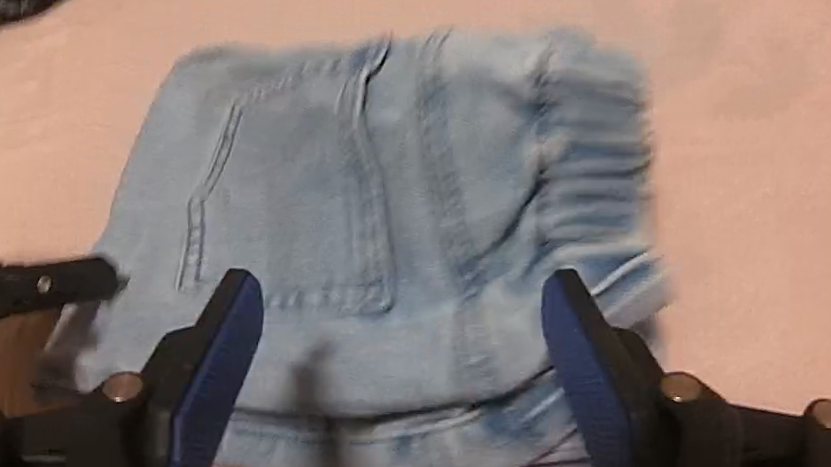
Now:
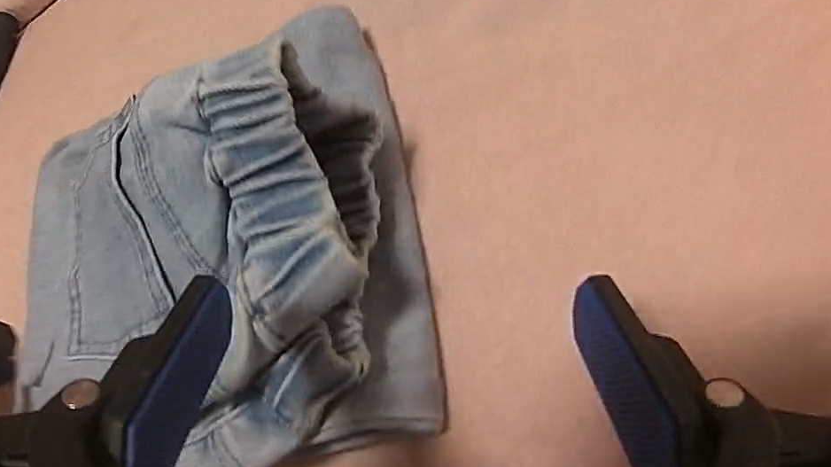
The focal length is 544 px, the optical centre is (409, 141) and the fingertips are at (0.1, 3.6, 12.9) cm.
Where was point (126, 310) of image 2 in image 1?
[307, 267]
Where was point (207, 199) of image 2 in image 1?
[507, 182]
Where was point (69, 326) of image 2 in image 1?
[182, 256]
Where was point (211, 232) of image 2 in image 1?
[499, 217]
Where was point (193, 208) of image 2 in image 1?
[481, 185]
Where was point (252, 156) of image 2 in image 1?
[586, 155]
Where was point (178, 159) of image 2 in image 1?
[488, 128]
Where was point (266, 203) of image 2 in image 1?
[579, 208]
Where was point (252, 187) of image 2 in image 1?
[581, 188]
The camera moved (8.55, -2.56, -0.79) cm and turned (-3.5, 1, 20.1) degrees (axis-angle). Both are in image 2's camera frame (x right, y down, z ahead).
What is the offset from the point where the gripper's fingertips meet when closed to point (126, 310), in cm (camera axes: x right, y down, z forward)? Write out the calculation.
In image 1: (307, 267)
Lens distortion: too large to triangulate
Depth ≈ 18.1 cm
Right of the camera ≈ -10.9 cm
Down from the camera ≈ 6.5 cm
From the fingertips = (right, down, depth) - fingertips = (-10.9, 6.5, 18.1) - (0.1, 3.6, 12.9) = (-11.0, 2.9, 5.2) cm
Would closing now pinch that exact spot? no
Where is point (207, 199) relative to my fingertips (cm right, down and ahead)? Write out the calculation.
In image 1: (507, 182)
Lens distortion: small
Without the rotation = (507, 182) rotated by (3.5, -1, -20.1) degrees = (500, 115)
Shift in x = 500 - 207 = 293 px
Pixels from centre = 500 - 409 = 91 px
Depth = (focal length × move right - pixels from centre × move ahead) / shift = (544 × 8.55 - 91 × (-0.79)) / 293 = (4651.2 - (-71.89)) / 293 = 4723.09 / 293 = 16.1 cm
Right of the camera ≈ -6.3 cm
Down from the camera ≈ 1.8 cm
From the fingertips = (right, down, depth) - fingertips = (-6.3, 1.8, 16.1) - (0.1, 3.6, 12.9) = (-6.4, -1.8, 3.2) cm
Would closing now pinch that exact spot? no
